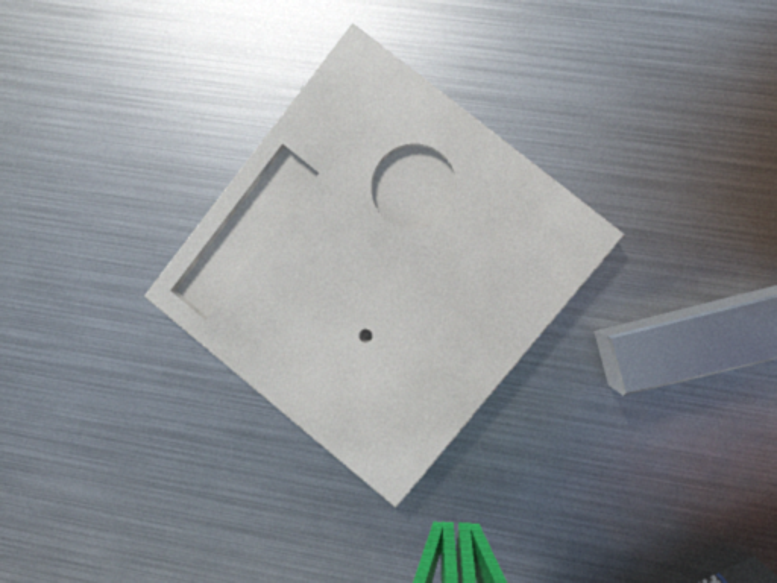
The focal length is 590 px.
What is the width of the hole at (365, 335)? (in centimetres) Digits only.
0.5
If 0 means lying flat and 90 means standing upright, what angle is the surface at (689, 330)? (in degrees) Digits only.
0
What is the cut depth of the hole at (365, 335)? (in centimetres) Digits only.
0.8
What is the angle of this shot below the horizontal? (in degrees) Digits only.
84
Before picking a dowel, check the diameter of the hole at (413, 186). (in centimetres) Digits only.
2.9
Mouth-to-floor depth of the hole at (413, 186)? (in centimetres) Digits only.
0.4
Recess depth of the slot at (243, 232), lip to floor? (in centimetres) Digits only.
0.4
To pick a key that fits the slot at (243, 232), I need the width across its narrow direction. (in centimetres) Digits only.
1.7
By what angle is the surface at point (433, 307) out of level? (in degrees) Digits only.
0
